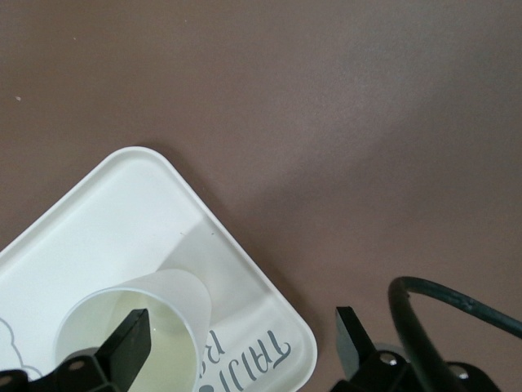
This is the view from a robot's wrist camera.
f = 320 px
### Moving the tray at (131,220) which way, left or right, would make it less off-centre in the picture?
right

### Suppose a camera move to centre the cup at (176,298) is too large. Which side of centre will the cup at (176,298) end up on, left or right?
right

